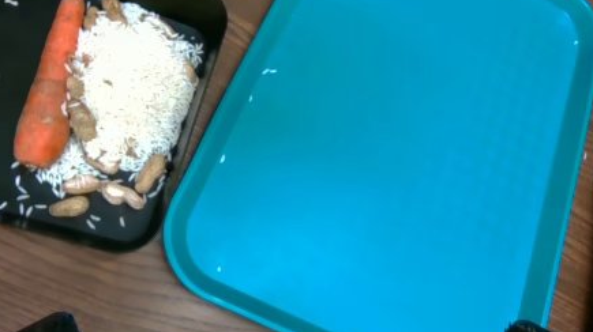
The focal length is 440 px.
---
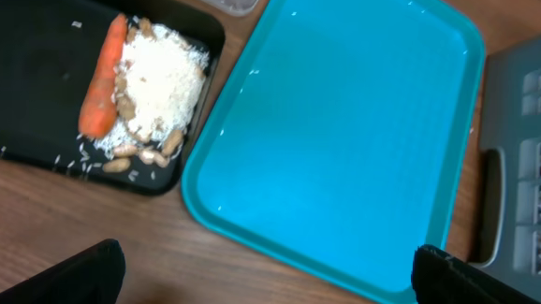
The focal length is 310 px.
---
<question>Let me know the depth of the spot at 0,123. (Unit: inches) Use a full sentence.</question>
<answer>In this image, the depth of the spot at 0,123 is roughly 10.3 in.</answer>
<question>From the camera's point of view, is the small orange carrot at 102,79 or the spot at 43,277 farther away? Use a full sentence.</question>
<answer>For the spot at 43,277 versus the small orange carrot at 102,79, the deeper object is the small orange carrot at 102,79.</answer>
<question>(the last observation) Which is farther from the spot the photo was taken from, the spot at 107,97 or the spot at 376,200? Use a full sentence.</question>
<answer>Of the two, the spot at 107,97 and the spot at 376,200, the farther is the spot at 376,200.</answer>
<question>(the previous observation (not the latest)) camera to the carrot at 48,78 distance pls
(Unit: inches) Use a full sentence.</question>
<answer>Judging by eye, the carrot at 48,78 is 10.7 in from the camera.</answer>
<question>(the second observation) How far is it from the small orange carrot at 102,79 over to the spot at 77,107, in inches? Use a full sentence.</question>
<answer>The straight-line distance between the small orange carrot at 102,79 and the spot at 77,107 is 1.6 in.</answer>
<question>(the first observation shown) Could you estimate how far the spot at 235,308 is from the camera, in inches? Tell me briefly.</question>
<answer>The spot at 235,308 is at a depth of 11.0 in.</answer>
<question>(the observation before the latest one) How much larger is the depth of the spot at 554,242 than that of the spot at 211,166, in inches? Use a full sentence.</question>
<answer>The spot at 554,242 is more remote from the camera than the spot at 211,166 by 2.3 in.</answer>
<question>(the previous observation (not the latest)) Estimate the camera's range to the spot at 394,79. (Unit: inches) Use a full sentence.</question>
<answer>The camera is separated from the spot at 394,79 by 14.9 in.</answer>
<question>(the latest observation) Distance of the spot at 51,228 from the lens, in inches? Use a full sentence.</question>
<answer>Looking through the camera, the spot at 51,228 is about 10.2 in away.</answer>
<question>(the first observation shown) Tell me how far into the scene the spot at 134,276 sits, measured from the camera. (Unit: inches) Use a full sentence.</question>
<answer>The picture puts the spot at 134,276 at a depth of 11.2 in.</answer>
